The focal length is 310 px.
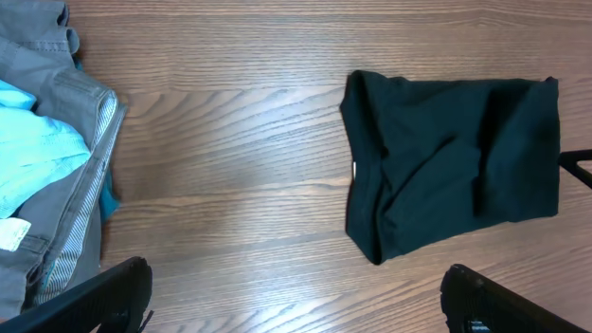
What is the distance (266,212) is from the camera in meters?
0.397

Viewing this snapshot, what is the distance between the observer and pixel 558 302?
20.33 inches

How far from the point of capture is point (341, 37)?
402mm

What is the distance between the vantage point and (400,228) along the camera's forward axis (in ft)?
1.407

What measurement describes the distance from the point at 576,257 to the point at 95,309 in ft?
2.301

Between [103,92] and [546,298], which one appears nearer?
[103,92]

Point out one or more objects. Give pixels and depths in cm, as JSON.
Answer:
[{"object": "garment", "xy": [449, 156], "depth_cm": 44.0}]

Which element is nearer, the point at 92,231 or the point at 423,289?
the point at 92,231

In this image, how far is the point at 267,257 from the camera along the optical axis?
0.402 meters

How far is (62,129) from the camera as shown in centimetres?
26.9

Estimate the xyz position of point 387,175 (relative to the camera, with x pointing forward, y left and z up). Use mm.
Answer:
(424, -127, -13)

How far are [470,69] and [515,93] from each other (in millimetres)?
75

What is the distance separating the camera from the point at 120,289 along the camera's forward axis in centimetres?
8.1

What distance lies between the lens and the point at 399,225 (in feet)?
1.405

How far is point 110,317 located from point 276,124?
0.327 m

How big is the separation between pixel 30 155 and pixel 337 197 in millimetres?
325

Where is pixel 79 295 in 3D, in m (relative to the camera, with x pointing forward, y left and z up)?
(0.067, 0.048, -0.028)
